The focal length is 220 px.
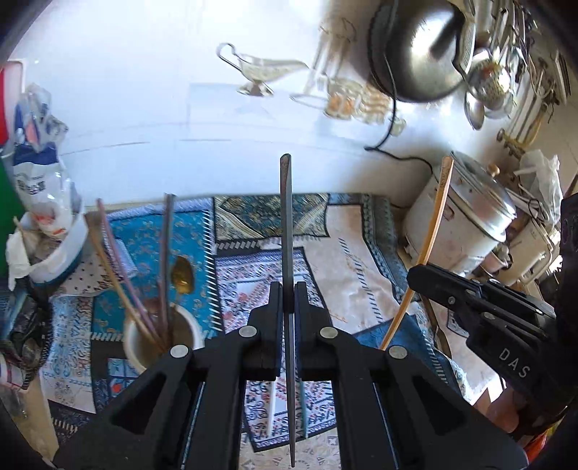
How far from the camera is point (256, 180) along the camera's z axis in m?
0.402

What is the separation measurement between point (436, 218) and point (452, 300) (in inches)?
2.14

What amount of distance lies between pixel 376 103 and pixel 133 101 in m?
0.402

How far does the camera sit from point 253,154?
0.358 metres

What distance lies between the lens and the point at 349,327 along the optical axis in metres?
0.345

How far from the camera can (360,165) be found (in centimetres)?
43.4

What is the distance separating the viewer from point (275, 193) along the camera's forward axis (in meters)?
0.436

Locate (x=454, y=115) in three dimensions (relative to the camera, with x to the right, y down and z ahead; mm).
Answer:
(394, -279, 363)

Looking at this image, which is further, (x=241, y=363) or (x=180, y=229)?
(x=180, y=229)

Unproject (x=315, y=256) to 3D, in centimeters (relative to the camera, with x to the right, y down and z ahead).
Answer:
(5.1, 4.6, 43.1)

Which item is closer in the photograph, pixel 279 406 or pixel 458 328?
pixel 279 406

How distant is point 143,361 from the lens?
0.169m

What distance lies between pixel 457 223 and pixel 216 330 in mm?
483

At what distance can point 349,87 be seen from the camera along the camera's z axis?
29.7 centimetres

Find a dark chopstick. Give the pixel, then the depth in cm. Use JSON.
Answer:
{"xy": [286, 223], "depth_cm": 11.1}

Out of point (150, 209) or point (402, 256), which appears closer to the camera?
point (150, 209)

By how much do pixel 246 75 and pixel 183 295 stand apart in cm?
34.3

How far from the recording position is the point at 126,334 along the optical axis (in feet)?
0.561
